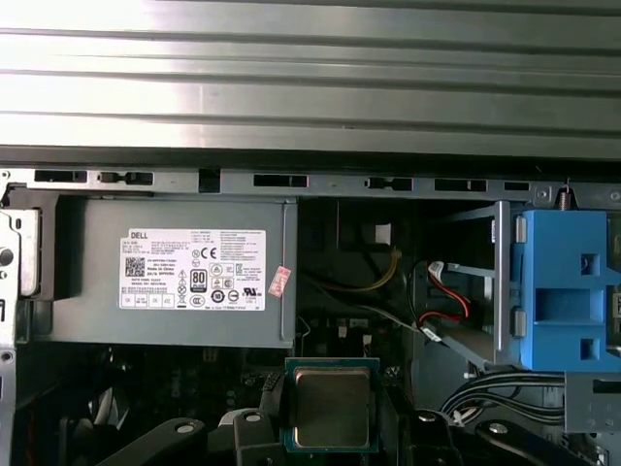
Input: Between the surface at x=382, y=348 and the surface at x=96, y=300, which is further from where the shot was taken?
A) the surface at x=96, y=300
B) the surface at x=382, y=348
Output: B)
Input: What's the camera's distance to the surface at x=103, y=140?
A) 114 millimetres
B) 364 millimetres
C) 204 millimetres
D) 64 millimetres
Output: B)
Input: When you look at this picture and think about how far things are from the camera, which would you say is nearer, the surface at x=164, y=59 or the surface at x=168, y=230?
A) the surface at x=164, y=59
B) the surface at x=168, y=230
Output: B)
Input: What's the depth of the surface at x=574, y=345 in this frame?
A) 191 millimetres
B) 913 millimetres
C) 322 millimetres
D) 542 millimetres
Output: A)
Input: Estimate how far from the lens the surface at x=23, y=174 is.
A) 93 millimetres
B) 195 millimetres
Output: B)
